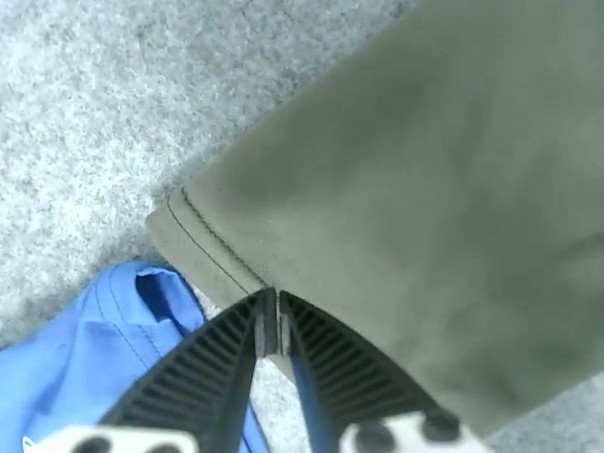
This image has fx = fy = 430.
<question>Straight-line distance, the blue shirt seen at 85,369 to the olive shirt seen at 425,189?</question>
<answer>5.6 in</answer>
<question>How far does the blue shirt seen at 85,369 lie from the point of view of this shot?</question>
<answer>6.4 in</answer>
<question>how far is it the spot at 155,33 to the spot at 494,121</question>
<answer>4.5 in</answer>
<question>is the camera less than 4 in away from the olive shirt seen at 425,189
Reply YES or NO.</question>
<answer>NO</answer>
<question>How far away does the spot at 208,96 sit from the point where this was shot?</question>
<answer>5.8 in</answer>
